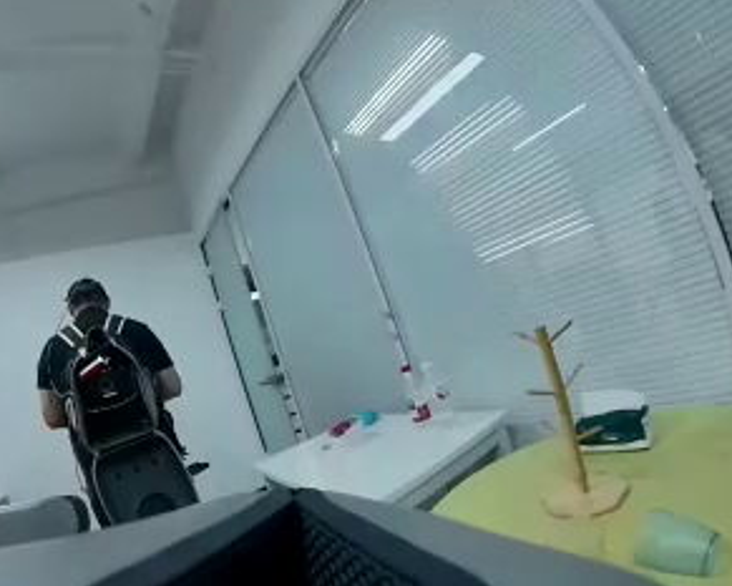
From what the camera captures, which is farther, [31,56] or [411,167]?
[31,56]

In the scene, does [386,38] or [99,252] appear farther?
[99,252]

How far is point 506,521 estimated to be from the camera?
0.64 metres

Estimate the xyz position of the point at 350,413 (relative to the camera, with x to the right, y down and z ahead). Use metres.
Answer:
(-0.069, 0.614, 1.878)

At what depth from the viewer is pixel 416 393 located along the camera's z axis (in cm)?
121.7

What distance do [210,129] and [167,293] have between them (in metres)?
1.40

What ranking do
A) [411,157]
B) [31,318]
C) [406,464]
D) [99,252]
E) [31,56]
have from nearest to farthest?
[406,464] → [411,157] → [31,56] → [31,318] → [99,252]

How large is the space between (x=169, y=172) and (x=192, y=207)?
1.966ft

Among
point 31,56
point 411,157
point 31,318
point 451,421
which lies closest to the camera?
point 451,421

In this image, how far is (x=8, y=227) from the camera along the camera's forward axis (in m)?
2.32

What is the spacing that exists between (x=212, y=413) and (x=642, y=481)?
9.616ft

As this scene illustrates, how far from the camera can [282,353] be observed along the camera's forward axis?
230.8cm

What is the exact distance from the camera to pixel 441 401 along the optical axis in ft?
3.74

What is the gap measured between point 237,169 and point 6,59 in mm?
1746

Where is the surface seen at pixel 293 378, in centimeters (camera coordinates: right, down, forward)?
(-44.5, 53.1, 227.7)

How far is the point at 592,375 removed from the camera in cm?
99.7

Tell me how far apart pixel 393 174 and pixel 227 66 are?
60.96 inches

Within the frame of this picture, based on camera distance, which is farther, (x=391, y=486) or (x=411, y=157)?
(x=411, y=157)

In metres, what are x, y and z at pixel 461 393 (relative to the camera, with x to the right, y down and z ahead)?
(0.353, 0.363, 1.361)

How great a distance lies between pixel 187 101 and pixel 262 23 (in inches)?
51.43

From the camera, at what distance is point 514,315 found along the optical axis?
1154 mm

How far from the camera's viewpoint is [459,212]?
122.5 centimetres

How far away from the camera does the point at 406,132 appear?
1.31 metres
